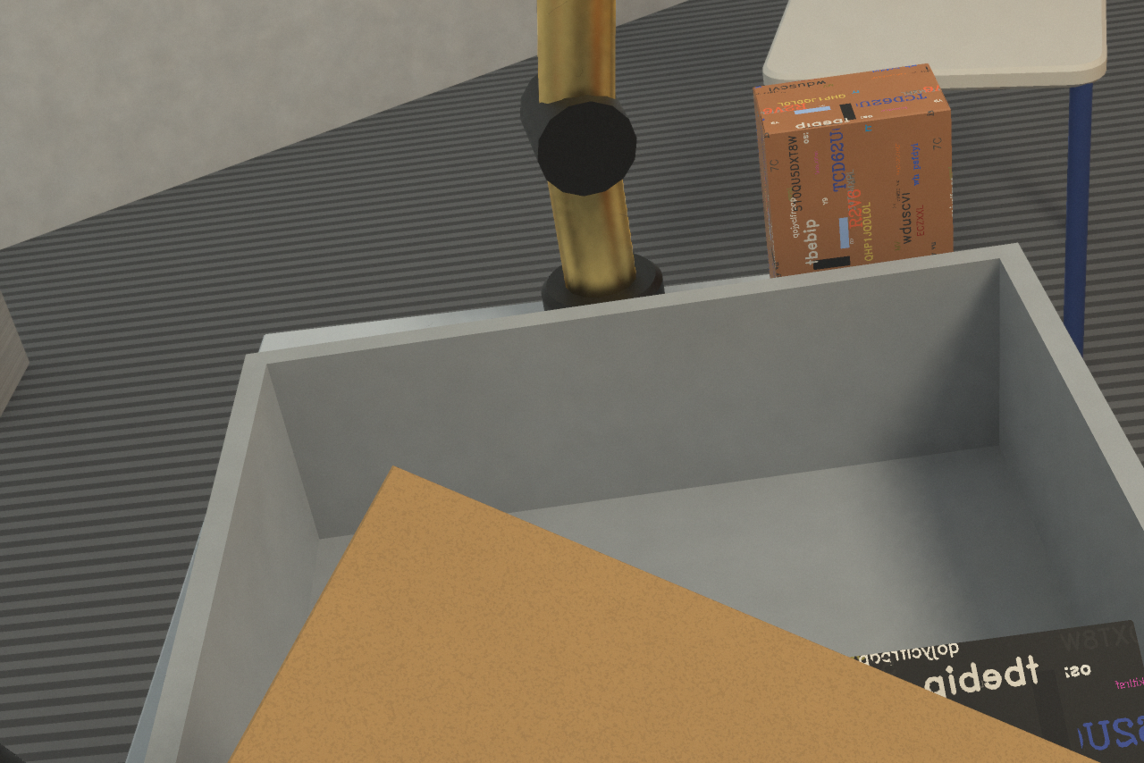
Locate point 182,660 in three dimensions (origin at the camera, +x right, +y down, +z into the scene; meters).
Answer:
(-0.156, 0.112, 0.642)

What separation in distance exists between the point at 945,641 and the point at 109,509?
178.3 centimetres

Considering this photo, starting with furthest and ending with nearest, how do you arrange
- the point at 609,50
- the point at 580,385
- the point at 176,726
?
the point at 609,50 → the point at 580,385 → the point at 176,726

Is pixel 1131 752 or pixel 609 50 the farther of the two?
pixel 609 50

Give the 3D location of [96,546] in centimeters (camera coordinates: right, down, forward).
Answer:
(-66.7, 23.1, 225.2)

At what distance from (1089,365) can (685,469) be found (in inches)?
60.88

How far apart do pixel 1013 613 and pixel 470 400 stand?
291 millimetres

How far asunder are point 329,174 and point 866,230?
239.4 centimetres

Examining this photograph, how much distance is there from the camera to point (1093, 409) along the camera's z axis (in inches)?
27.18

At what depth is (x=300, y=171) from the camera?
319.1cm

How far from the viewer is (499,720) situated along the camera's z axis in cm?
44.6

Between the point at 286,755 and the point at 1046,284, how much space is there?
86.33 inches

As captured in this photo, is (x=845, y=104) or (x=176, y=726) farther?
(x=845, y=104)

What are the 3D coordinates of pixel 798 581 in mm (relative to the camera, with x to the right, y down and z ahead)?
(113, 100, 801)

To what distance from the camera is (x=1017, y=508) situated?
822mm

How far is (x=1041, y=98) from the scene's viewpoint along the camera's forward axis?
297.7cm

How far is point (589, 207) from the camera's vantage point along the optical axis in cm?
96.1

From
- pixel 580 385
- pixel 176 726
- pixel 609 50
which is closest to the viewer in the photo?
pixel 176 726

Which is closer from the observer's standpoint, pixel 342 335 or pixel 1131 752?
pixel 1131 752

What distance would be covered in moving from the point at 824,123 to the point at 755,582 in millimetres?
242

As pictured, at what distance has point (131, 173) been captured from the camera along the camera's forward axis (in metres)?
3.161

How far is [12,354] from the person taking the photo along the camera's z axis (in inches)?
104.09

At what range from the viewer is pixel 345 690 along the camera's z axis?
17.39 inches
